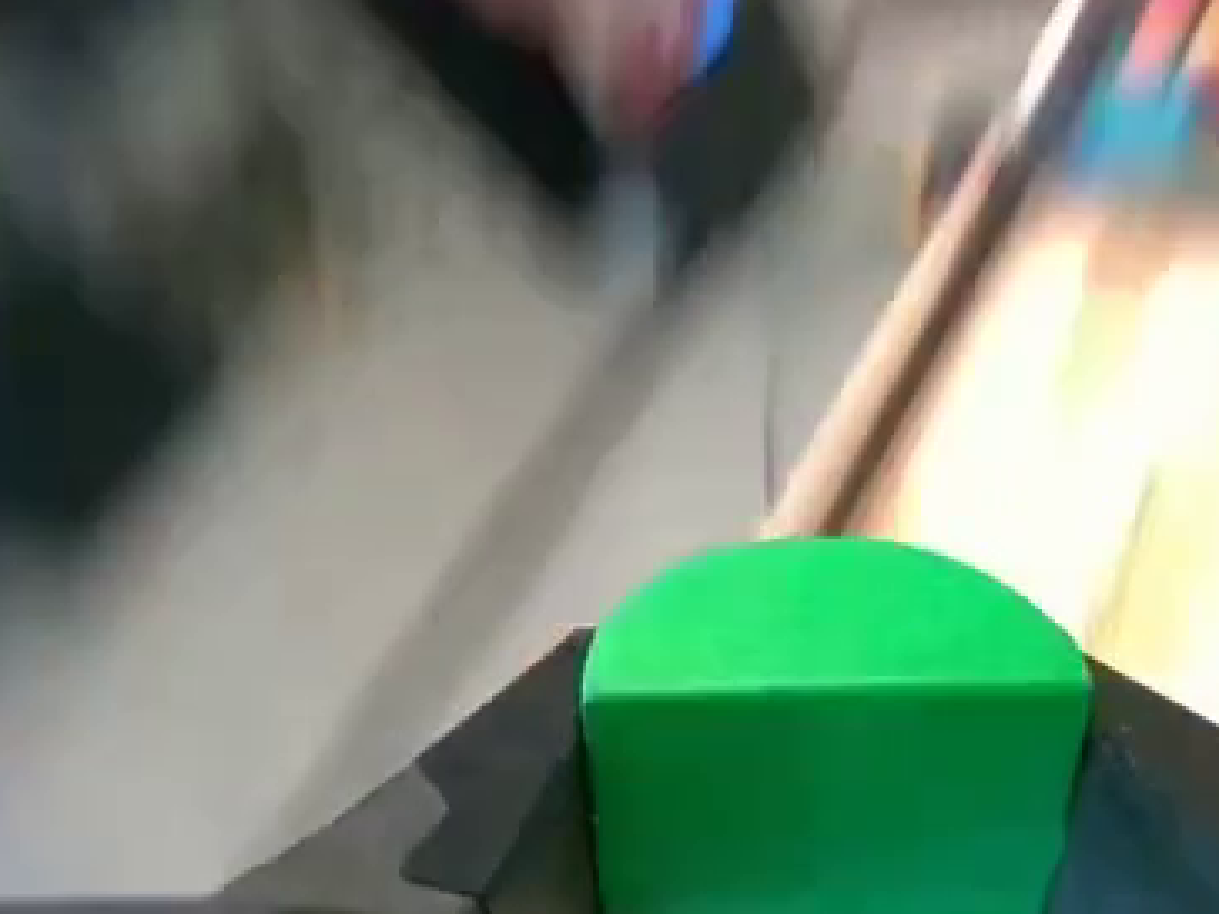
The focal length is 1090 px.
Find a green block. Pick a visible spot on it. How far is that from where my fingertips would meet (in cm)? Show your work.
Where the fingertips would meet: pixel (816, 675), depth ~ 11.0 cm
Green block: pixel (835, 694), depth ~ 8.1 cm
Forward = object depth - fingertip depth = 8.1 - 11.0 = -2.9 cm
Right of the fingertips ~ -0.1 cm
Down from the fingertips ~ -0.3 cm
Distance = sqrt(forward**2 + right**2 + down**2) = sqrt((-2.9)**2 + (-0.1)**2 + (-0.3)**2) = 2.9 cm
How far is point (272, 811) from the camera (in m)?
1.821
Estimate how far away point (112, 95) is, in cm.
279.9
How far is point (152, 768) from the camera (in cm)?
201.3
